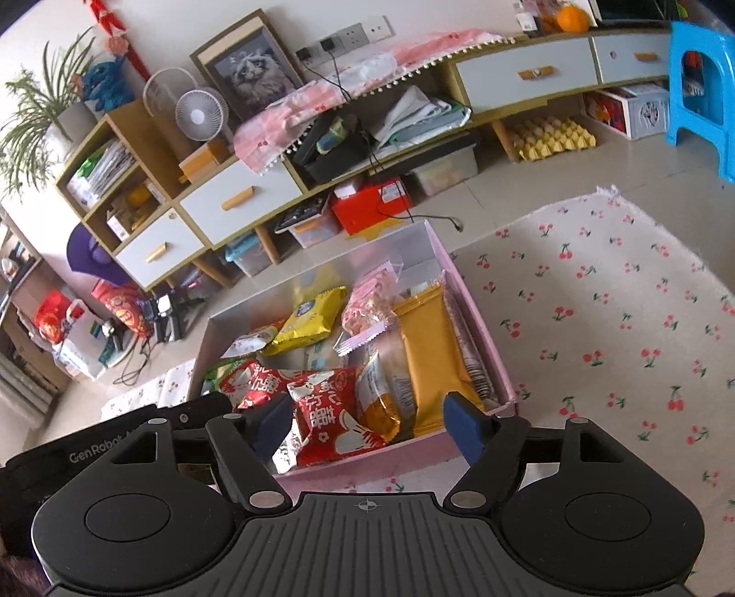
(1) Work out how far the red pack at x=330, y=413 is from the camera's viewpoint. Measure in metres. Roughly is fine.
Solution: 0.19
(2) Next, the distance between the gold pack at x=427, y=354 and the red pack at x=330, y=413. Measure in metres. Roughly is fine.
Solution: 0.07
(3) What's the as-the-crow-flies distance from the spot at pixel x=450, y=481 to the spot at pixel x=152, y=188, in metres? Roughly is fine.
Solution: 1.27
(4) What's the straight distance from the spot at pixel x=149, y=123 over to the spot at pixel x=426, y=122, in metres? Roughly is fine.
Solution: 0.89
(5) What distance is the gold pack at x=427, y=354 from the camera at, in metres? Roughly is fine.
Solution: 0.21
